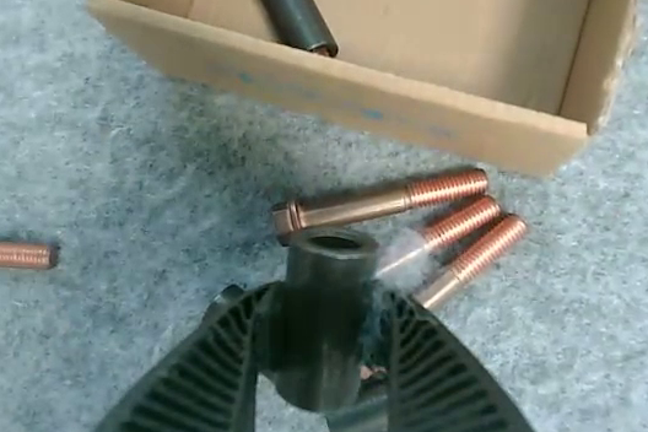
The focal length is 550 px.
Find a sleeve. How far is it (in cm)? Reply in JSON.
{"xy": [330, 258], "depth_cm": 11.1}
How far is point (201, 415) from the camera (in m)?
0.09
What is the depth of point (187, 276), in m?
0.20
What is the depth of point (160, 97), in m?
0.21
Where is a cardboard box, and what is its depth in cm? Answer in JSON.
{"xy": [354, 100], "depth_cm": 16.7}
